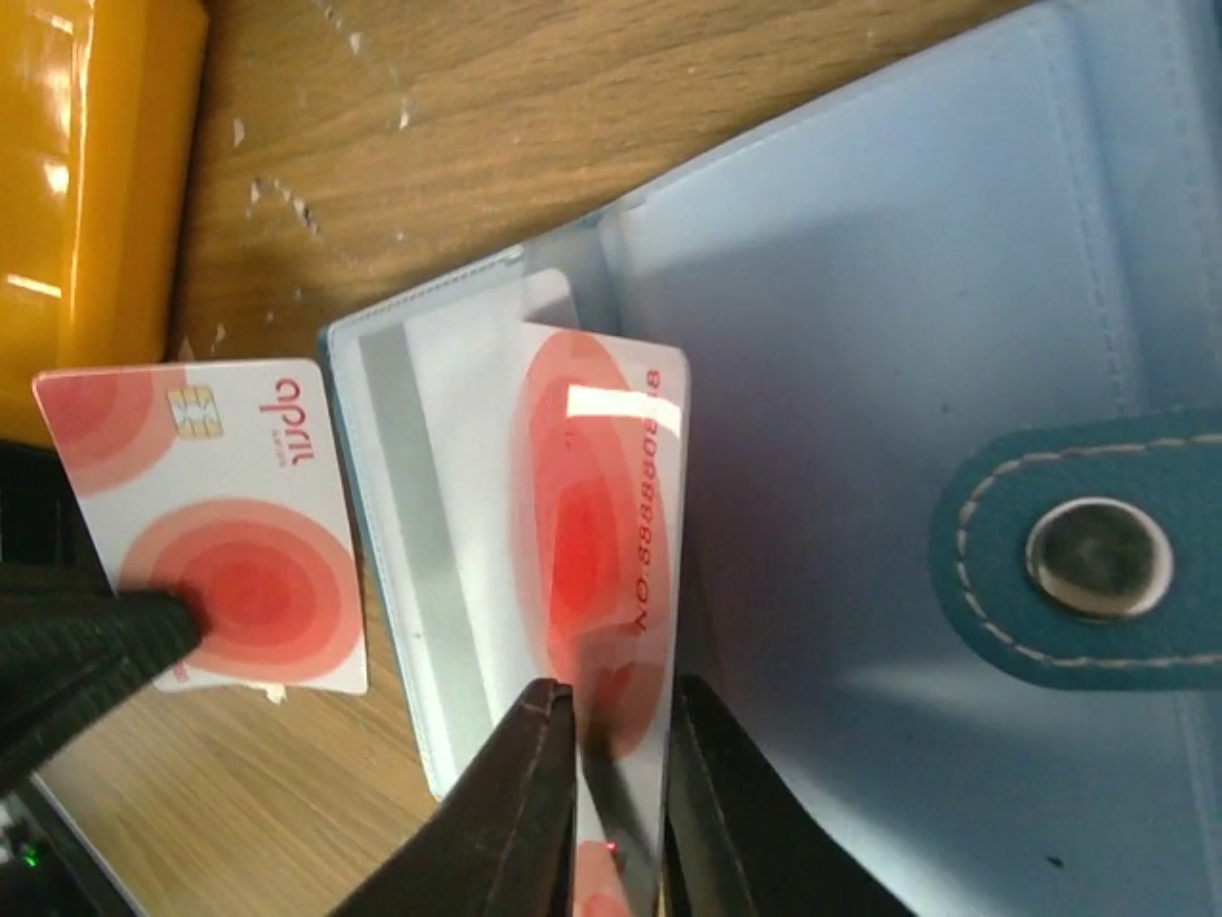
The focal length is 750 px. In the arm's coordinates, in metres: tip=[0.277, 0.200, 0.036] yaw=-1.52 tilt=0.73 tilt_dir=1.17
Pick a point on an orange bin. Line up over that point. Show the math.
Orange bin: at (100, 75)
Spot straight below the gripper: (723, 652)
Offset right in the picture ≈ -0.126 m
Offset up in the picture ≈ 0.103 m
Picture right, in the arm's axes = (cos(yaw), sin(yaw)) = (cos(-1.52), sin(-1.52)) = (0.051, -0.999)
Picture up, in the arm's axes = (-sin(yaw), cos(yaw)) = (0.999, 0.051)
Move = offset right * picture right + offset up * picture up = -0.126 * (0.051, -0.999) + 0.103 * (0.999, 0.051) = (0.096, 0.131) m
Goal = tip + move = (0.277, 0.200) + (0.096, 0.131) = (0.373, 0.331) m
Distance to move = sqrt(0.096^2 + 0.131^2) = 0.162 m
Already lined up (within 0.02 m)? 0.162 >= 0.02, so no
